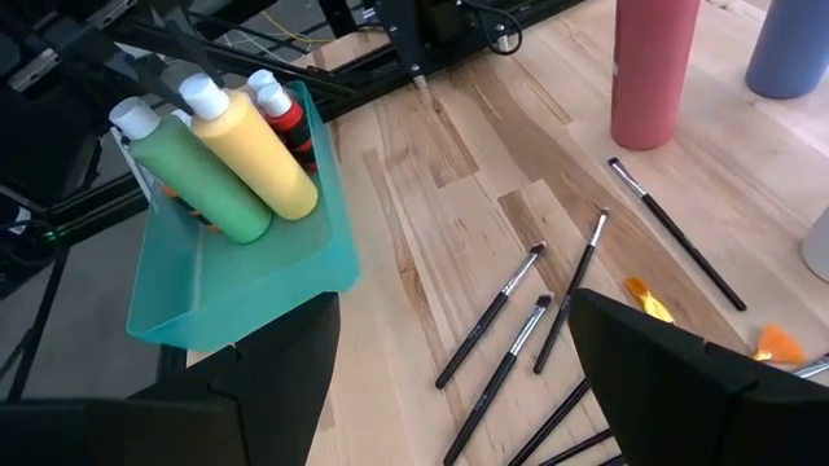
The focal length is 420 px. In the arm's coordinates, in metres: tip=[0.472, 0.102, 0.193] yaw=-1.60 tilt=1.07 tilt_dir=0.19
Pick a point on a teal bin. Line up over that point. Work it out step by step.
Teal bin: pixel (185, 298)
Going straight down, the gripper lands at: (559, 448)
Offset right in the image ≈ -0.324 m
Offset up in the image ≈ 0.149 m
Image right, in the arm's axes = (cos(yaw), sin(yaw)) = (cos(-1.60), sin(-1.60)) = (-0.029, -1.000)
Image up, in the arm's axes = (-sin(yaw), cos(yaw)) = (1.000, -0.029)
Move = offset right × image right + offset up × image up = -0.324 × (-0.029, -1.000) + 0.149 × (1.000, -0.029) = (0.158, 0.320) m
New position = tip + move = (0.472, 0.102) + (0.158, 0.320) = (0.630, 0.422) m
Distance to move = √(0.158² + 0.320²) = 0.357 m
Already lined up (within 0.02 m)? 0.357 ≥ 0.02, so no
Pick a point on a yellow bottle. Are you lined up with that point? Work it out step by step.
Yellow bottle: pixel (231, 128)
Going straight down, the gripper lands at: (559, 448)
Offset right in the image ≈ -0.186 m
Offset up in the image ≈ 0.208 m
Image right, in the arm's axes = (cos(yaw), sin(yaw)) = (cos(-1.60), sin(-1.60)) = (-0.029, -1.000)
Image up, in the arm's axes = (-sin(yaw), cos(yaw)) = (1.000, -0.029)
Move = offset right × image right + offset up × image up = -0.186 × (-0.029, -1.000) + 0.208 × (1.000, -0.029) = (0.213, 0.180) m
New position = tip + move = (0.472, 0.102) + (0.213, 0.180) = (0.685, 0.282) m
Distance to move = √(0.213² + 0.180²) = 0.279 m
Lined up (within 0.02 m)? 0.279 ≥ 0.02, so no
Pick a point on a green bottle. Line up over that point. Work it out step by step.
Green bottle: pixel (171, 153)
Going straight down, the gripper lands at: (559, 448)
Offset right in the image ≈ -0.252 m
Offset up in the image ≈ 0.210 m
Image right, in the arm's axes = (cos(yaw), sin(yaw)) = (cos(-1.60), sin(-1.60)) = (-0.029, -1.000)
Image up, in the arm's axes = (-sin(yaw), cos(yaw)) = (1.000, -0.029)
Move = offset right × image right + offset up × image up = -0.252 × (-0.029, -1.000) + 0.210 × (1.000, -0.029) = (0.217, 0.246) m
New position = tip + move = (0.472, 0.102) + (0.217, 0.246) = (0.689, 0.348) m
Distance to move = √(0.217² + 0.246²) = 0.328 m
Already lined up (within 0.02 m)? 0.328 ≥ 0.02, so no
